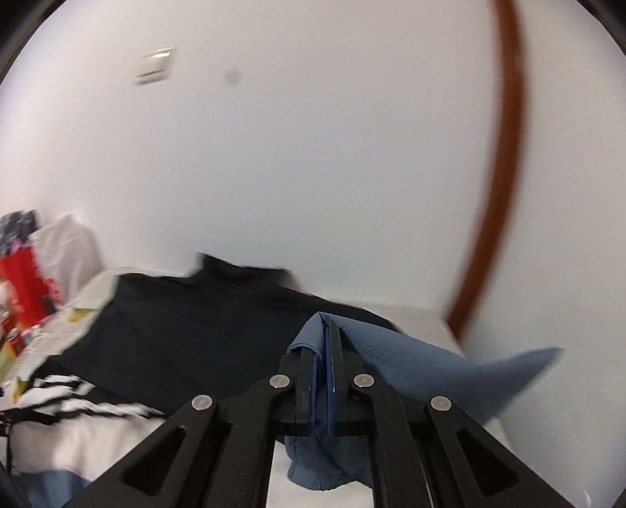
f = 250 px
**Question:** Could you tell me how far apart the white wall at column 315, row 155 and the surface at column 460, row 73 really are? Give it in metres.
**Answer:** 0.406 m

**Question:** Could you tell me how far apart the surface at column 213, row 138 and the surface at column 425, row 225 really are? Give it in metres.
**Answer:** 0.498 m

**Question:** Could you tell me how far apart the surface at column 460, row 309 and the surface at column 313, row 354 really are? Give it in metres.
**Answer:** 0.646 m

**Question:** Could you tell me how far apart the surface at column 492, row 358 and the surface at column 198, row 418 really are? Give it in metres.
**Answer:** 0.645 m

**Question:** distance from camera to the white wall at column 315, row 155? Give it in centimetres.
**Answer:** 47.0 cm

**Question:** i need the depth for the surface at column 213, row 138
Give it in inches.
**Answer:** 17.9 in

